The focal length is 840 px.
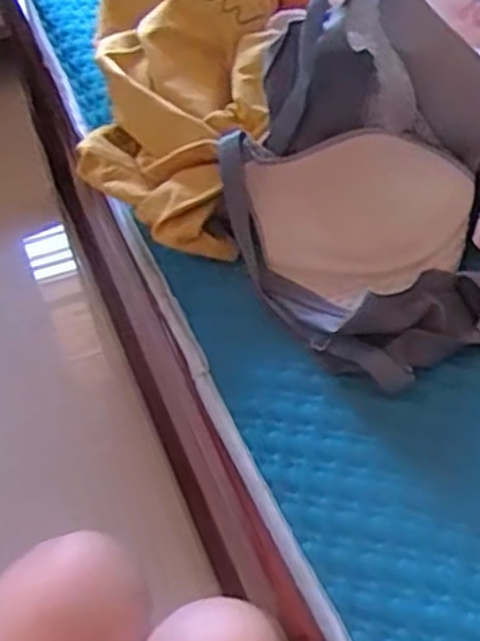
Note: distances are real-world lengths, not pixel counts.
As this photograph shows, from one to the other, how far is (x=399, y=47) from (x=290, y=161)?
0.116 metres

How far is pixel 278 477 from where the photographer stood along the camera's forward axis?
1.779 feet

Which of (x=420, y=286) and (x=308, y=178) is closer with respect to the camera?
(x=420, y=286)

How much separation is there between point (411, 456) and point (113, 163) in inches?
12.97

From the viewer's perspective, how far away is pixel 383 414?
0.536 meters

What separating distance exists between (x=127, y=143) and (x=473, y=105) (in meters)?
0.283

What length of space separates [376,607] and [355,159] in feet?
1.004

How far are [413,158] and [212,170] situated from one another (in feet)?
0.490

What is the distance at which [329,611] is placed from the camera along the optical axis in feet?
1.618

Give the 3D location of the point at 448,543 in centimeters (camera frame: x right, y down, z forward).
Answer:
(12.0, 12.7, 47.9)

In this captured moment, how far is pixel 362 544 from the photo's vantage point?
49.8cm

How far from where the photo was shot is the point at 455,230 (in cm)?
60.0

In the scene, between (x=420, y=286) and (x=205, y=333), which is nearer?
(x=420, y=286)

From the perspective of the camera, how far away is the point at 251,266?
62.3cm

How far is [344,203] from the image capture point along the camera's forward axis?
0.602 m

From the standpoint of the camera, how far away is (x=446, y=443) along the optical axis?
0.519 metres

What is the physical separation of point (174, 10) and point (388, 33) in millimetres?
216

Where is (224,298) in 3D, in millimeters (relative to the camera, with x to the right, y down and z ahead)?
(-10, -16, 623)

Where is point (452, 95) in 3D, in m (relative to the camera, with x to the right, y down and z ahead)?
(0.154, -0.163, 0.587)

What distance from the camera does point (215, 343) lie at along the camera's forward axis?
61.6 centimetres
